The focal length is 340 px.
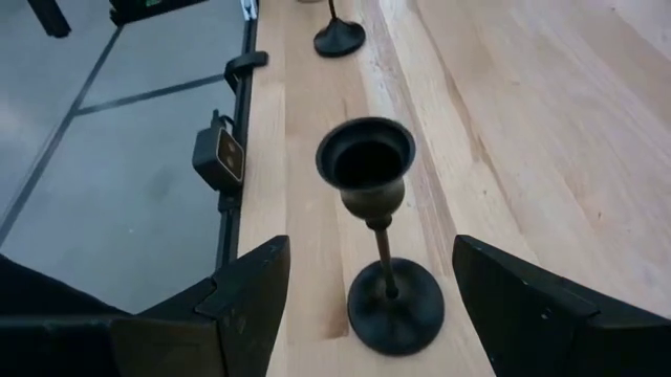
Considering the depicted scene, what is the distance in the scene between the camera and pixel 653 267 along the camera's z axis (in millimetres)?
225

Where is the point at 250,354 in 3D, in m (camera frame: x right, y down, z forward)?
(-0.019, 0.035, 0.073)

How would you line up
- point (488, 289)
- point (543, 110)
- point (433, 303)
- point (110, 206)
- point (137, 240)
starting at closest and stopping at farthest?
point (488, 289)
point (433, 303)
point (543, 110)
point (137, 240)
point (110, 206)

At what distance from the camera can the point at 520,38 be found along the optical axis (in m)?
0.38

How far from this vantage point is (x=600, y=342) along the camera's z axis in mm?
52

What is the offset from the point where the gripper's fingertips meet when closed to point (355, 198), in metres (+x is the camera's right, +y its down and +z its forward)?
(-0.004, -0.016, 0.003)

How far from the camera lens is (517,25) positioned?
0.39 m

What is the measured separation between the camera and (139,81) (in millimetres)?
2337

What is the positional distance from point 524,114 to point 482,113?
3.7cm

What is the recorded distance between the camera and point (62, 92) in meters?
2.48

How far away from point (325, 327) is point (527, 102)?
278 mm

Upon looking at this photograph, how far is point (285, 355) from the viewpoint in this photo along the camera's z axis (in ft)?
0.80

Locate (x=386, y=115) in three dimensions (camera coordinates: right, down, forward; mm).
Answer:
(52, -79, 355)

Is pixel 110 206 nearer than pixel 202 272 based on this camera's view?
No

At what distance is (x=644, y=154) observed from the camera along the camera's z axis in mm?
270

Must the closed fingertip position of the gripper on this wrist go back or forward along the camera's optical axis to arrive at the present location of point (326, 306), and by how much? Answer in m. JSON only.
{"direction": "forward", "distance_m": 0.149}

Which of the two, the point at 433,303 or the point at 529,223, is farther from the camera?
the point at 529,223

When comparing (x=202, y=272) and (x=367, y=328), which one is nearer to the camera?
(x=367, y=328)

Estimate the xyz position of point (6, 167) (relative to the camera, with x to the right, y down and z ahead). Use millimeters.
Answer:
(-2061, -150, 2100)

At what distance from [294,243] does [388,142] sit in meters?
0.19

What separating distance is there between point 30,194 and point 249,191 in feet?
7.46

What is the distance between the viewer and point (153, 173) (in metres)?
1.77

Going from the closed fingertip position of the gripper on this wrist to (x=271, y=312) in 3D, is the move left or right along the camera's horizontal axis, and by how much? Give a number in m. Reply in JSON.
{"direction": "left", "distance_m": 0.027}

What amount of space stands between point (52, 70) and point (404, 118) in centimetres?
344.6

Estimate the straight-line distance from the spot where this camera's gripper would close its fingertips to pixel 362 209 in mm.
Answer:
16

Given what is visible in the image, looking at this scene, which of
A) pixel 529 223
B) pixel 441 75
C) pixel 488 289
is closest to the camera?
pixel 488 289

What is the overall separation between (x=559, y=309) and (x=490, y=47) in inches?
15.37
